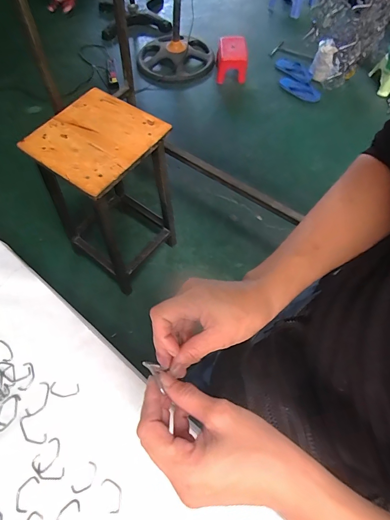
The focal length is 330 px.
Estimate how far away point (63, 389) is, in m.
0.41
